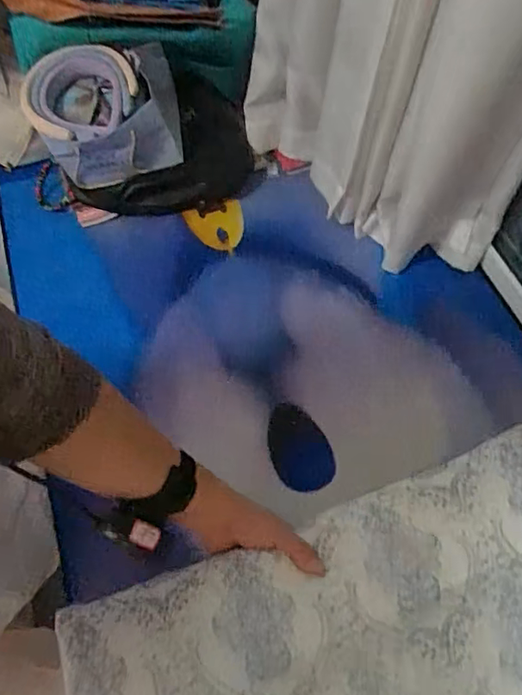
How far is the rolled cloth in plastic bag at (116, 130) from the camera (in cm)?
92.1
